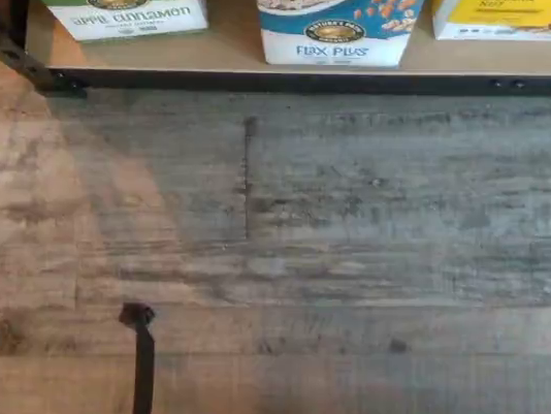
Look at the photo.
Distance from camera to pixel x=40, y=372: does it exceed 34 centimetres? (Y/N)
Y

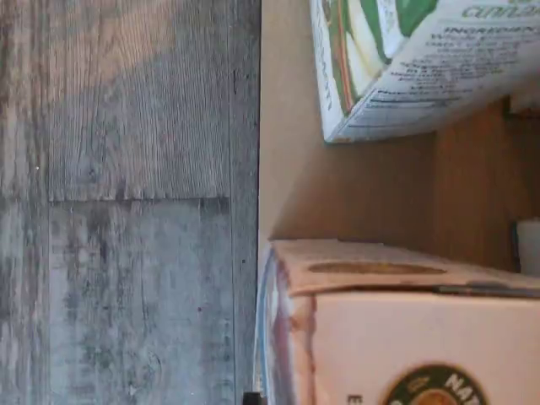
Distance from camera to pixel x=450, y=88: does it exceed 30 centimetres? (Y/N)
N

